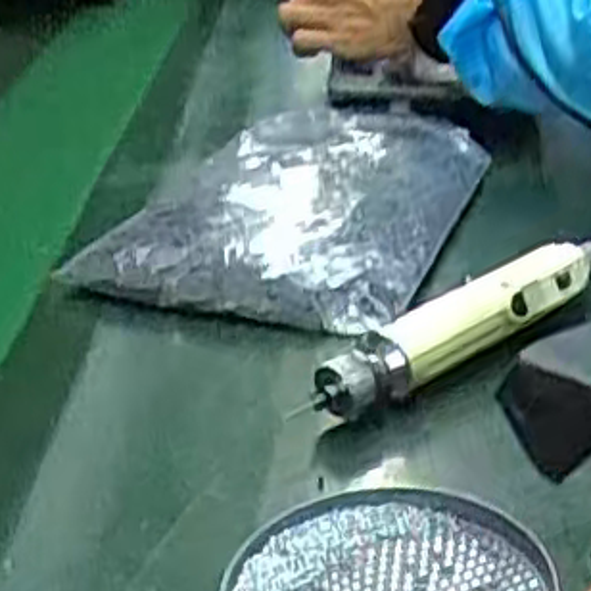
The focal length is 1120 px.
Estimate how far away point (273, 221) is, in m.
0.698
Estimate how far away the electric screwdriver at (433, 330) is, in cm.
55.7
